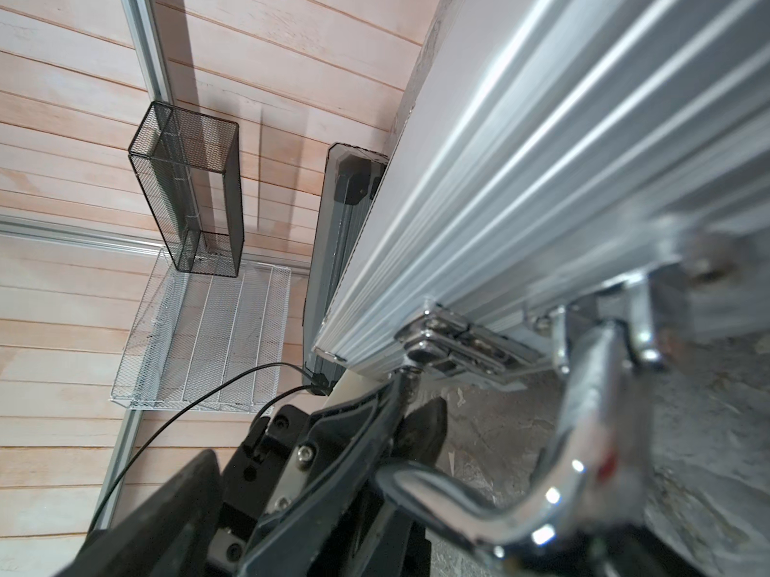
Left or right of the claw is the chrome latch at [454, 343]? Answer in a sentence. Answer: Relative to the end effector, the chrome latch at [454, 343] falls on the right.
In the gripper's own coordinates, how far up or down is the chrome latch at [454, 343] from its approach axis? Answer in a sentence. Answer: In the gripper frame, the vertical correction needed to align with the chrome latch at [454, 343] is 3.4 cm up.
